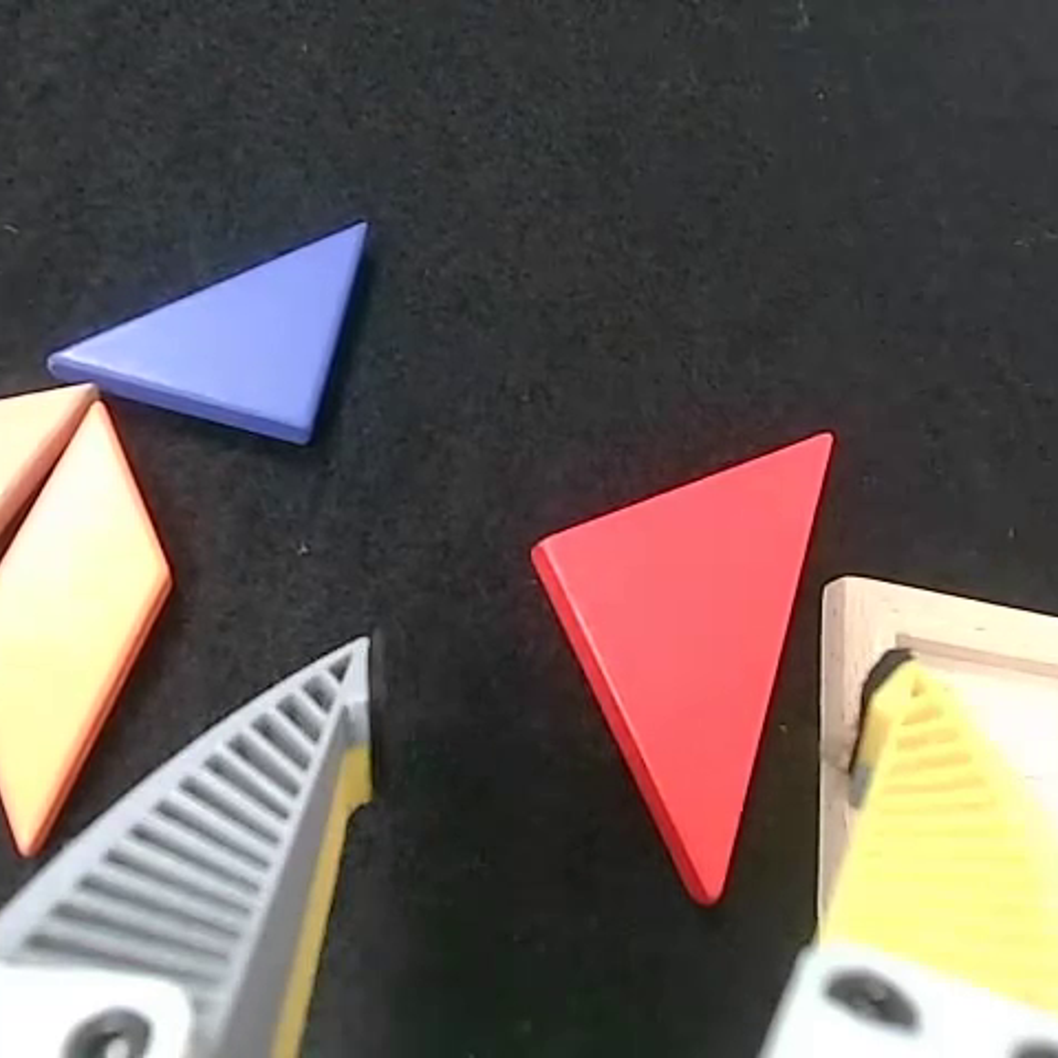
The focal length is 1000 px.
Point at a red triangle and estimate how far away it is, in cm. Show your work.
Location: (668, 589)
Endpoints: (560, 618), (774, 671)
Apparent size = sqrt((774 - 560)^2 + (671 - 618)^2) = 220 px
Physical size ≈ 3.9 cm
Distance = focal length * physical size / apparent size = 1000 * 3.9 / 220 = 17.7 cm
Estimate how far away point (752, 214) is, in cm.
23.3
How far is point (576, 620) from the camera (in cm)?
17.8
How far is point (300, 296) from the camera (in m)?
0.196
